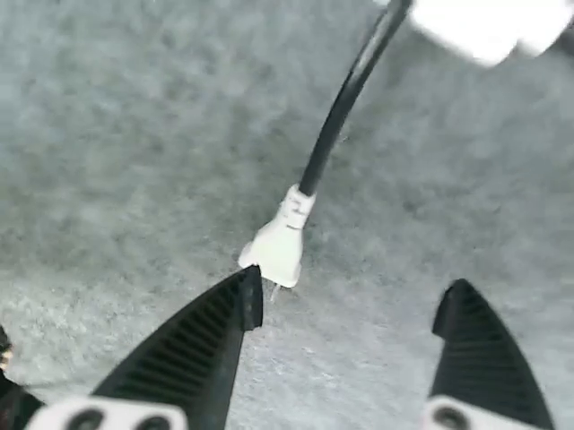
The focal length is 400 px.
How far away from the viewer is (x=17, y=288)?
199 mm

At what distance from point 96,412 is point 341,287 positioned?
0.113 m

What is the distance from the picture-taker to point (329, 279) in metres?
0.170

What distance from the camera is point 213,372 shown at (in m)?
0.090

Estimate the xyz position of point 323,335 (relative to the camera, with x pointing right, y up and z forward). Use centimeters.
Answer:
(1.2, -5.5, 18.4)

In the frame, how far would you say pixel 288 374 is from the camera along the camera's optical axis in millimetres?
198

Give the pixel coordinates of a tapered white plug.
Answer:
(273, 251)

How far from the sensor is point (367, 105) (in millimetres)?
136

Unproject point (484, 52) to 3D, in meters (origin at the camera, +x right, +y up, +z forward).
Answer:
(0.054, 0.046, 0.116)

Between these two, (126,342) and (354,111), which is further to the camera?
(126,342)

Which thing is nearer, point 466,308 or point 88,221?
point 466,308

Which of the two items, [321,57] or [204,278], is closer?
[321,57]

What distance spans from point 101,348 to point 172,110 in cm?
13.4

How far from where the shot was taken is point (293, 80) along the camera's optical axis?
0.446ft

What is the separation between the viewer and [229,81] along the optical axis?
5.49 inches

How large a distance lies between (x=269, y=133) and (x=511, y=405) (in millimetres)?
107

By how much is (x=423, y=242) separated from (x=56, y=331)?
186mm

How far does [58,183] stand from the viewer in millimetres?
169
